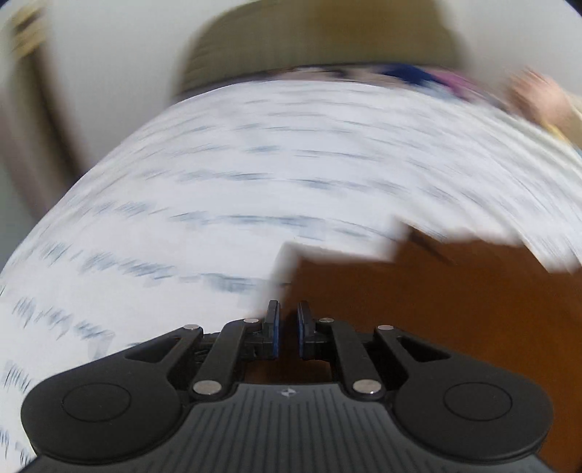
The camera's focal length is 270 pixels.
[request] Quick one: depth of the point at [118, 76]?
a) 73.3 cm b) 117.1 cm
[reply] a
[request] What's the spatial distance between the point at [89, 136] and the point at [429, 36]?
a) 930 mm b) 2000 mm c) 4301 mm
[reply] b
